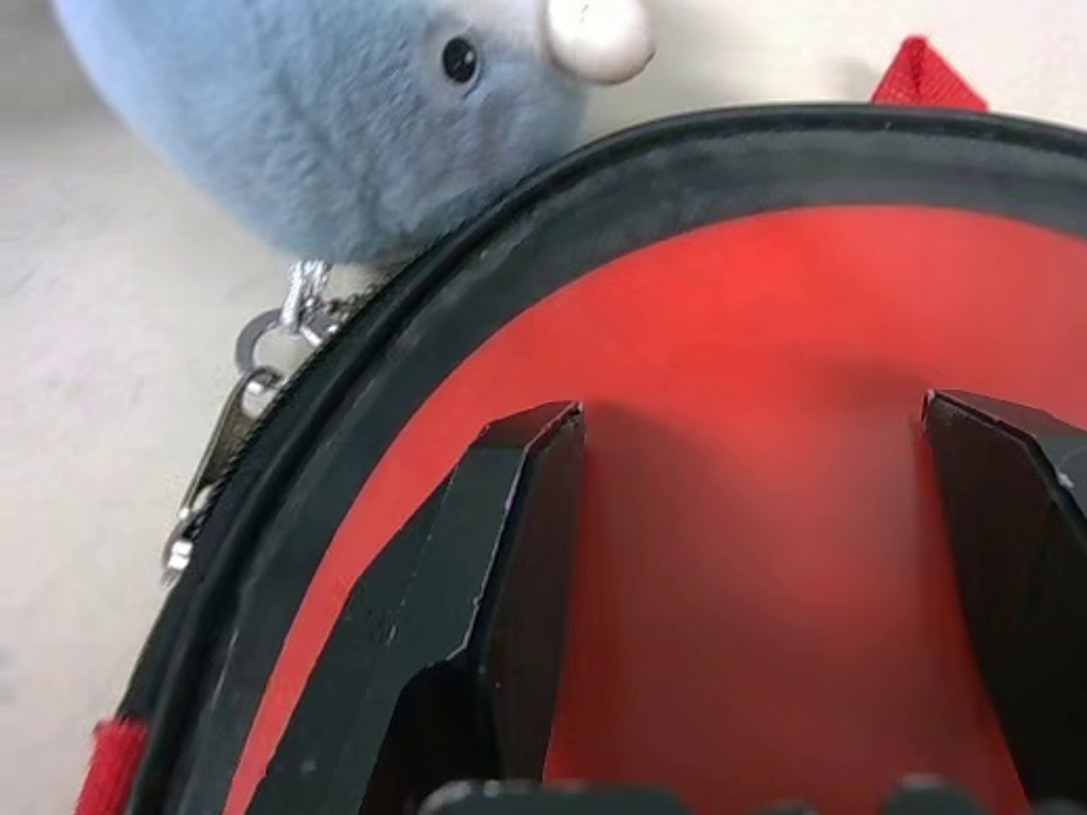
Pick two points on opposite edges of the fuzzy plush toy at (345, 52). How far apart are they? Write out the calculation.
True size ≈ 7.3 cm
Edge pixels: (76, 52), (652, 52)
Size in pixels = 652 - 76 = 576 px
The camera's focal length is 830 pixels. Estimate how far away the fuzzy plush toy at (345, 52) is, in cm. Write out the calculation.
Distance from the camera = focal length × true size / size in pixels = 830 × 7.3 / 576 = 10.5 cm
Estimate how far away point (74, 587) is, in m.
0.112
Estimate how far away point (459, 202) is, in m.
0.119
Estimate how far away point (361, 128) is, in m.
0.106
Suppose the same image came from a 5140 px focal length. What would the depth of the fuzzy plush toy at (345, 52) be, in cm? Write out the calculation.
Distance from the camera = focal length × true size / size in pixels = 5140 × 7.3 / 576 = 65.1 cm
